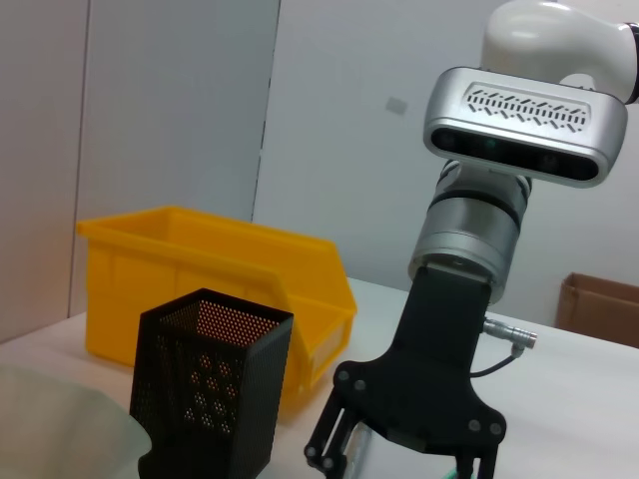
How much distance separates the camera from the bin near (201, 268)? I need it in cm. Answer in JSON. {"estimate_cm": 48.1}
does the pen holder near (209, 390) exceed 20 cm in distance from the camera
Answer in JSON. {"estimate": true}
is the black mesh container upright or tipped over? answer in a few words it's upright
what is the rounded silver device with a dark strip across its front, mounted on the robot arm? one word camera
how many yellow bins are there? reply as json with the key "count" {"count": 1}
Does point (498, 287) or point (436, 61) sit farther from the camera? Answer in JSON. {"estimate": "point (436, 61)"}
